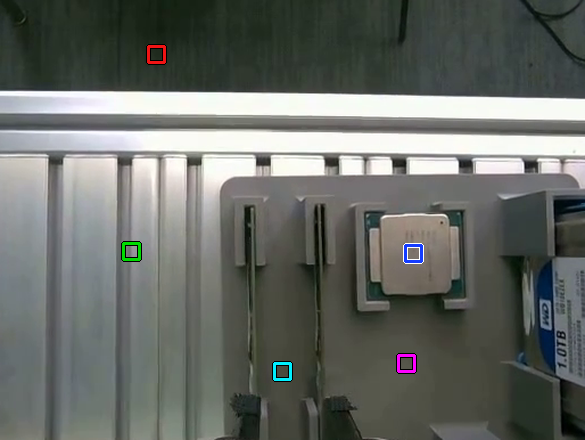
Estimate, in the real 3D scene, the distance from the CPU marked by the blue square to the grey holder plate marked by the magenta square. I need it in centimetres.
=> approximately 6.3 centimeters
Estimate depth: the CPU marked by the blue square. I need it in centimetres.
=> approximately 24.2 centimeters
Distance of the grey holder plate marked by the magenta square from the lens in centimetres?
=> approximately 25.0 centimeters
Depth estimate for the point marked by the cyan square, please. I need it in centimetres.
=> approximately 24.3 centimeters
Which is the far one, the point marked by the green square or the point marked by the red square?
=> the point marked by the red square
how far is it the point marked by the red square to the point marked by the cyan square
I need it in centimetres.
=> approximately 104.2 centimeters
